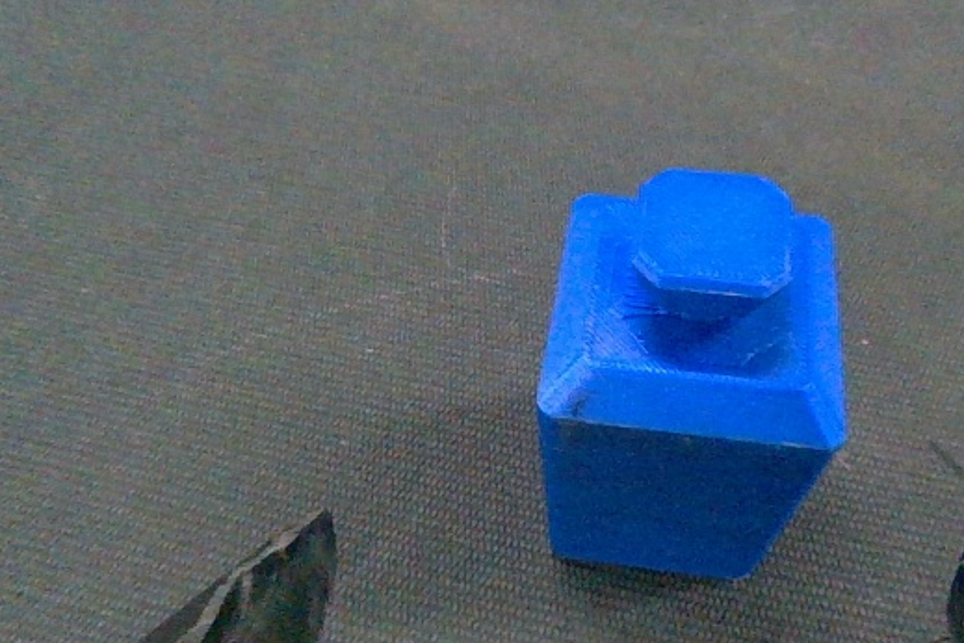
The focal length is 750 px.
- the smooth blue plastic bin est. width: 4.4 cm
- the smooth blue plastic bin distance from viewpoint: 11.0 cm
